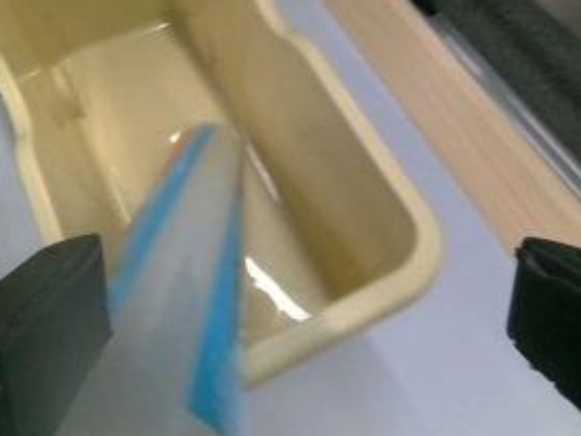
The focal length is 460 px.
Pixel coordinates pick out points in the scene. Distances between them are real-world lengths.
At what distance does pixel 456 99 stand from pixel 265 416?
350 millimetres

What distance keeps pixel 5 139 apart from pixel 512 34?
4.598 ft

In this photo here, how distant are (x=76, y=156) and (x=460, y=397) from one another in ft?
1.075

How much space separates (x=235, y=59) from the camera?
35.4cm

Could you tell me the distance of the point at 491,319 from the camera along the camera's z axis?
35.8 centimetres

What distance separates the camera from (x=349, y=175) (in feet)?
0.849

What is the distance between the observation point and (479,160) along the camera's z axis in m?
0.442

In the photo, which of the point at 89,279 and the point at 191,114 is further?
the point at 191,114

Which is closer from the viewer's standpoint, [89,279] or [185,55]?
[89,279]

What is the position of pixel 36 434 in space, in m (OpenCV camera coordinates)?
(-0.037, 0.032, 0.064)

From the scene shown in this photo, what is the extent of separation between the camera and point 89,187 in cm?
31.3

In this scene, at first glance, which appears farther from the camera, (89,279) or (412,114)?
(412,114)

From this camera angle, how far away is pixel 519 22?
138.3 cm

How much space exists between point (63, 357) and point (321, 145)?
0.728 feet

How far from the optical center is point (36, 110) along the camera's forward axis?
10.48 inches

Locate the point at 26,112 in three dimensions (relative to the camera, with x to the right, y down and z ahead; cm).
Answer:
(-14.6, -5.9, 24.4)

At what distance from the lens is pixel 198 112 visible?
40.4 cm

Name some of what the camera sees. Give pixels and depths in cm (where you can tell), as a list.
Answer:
- blurred tube (179, 321)
- bin (407, 248): 21.9 cm
